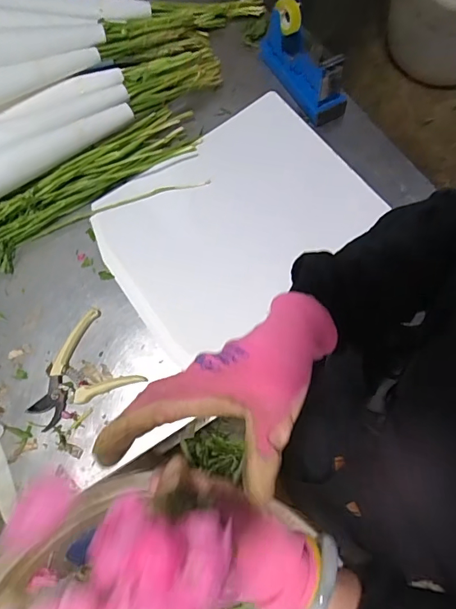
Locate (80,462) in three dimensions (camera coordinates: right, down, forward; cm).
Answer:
(-19.9, 21.2, 63.5)

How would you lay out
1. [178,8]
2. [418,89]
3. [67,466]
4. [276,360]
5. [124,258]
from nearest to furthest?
[276,360], [67,466], [124,258], [178,8], [418,89]

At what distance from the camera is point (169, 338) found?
0.69 meters

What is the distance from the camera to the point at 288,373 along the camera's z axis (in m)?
0.29

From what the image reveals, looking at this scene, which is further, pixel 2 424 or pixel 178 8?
pixel 178 8

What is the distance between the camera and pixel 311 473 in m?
0.54

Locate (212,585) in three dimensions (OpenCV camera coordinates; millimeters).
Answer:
(-6, 113, 192)

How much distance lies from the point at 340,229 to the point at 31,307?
0.51 meters

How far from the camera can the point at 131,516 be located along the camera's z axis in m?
0.21

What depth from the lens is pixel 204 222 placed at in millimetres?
756

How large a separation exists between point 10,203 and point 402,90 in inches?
59.72

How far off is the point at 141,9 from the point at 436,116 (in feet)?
4.39

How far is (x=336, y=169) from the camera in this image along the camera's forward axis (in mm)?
730

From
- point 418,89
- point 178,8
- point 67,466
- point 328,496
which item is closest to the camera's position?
point 328,496

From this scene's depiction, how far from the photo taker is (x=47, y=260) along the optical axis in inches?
28.38

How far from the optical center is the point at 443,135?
1738 mm

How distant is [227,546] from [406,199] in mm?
657

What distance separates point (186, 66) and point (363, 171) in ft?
1.21

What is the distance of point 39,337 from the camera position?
69.0 cm

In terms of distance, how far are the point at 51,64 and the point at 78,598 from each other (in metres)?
0.82

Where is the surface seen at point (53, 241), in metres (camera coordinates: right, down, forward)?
(-0.282, -0.104, 0.730)

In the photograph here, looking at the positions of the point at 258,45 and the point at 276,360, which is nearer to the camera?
the point at 276,360

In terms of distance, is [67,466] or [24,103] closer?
[67,466]
